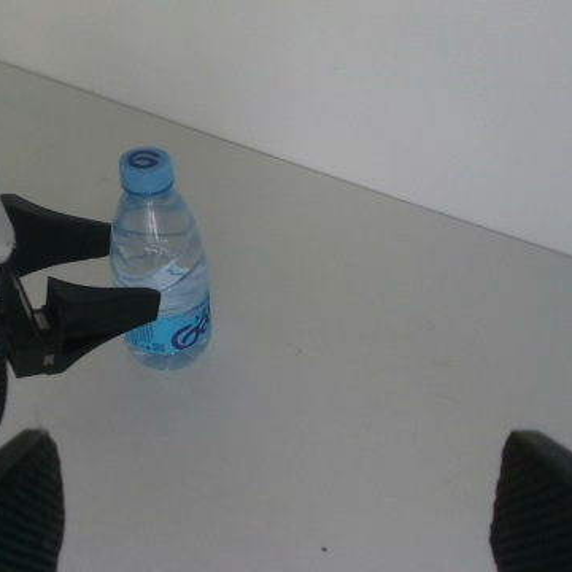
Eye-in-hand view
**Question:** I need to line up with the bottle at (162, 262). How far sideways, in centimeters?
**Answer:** Around 6.0 cm left.

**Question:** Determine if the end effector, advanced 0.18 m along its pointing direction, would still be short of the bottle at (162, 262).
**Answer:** yes

